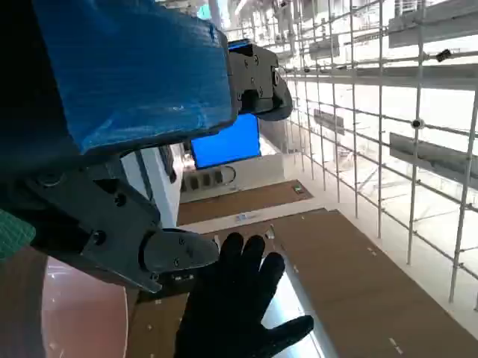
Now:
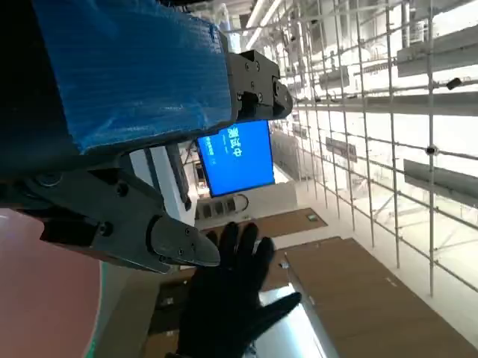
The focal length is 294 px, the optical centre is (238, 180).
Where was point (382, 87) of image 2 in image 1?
[372, 58]
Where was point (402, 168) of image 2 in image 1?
[387, 142]
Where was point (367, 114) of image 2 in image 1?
[356, 86]
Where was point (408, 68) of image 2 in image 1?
[399, 38]
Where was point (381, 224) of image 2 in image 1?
[365, 196]
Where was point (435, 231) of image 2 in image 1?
[416, 203]
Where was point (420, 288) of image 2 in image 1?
[398, 256]
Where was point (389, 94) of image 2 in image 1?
[379, 65]
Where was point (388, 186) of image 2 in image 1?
[373, 159]
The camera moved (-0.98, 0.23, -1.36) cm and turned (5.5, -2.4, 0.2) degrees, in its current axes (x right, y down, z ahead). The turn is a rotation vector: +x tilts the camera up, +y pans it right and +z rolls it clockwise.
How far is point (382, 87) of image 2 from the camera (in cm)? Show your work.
Match in image 1: (372, 58)
Lens distortion: small
Without the rotation = (372, 58) rotated by (-5.5, 2.4, -0.2) degrees = (382, 87)
Parallax in x = 382 - 382 = 0 px, too small to triangulate
Depth ≈ 337.8 cm
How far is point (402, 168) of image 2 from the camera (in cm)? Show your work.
Match in image 1: (387, 142)
Lens distortion: small
Without the rotation = (387, 142) rotated by (-5.5, 2.4, -0.2) degrees = (401, 169)
Parallax in x = 401 - 402 = -1 px, too small to triangulate
Depth ≈ 331.1 cm
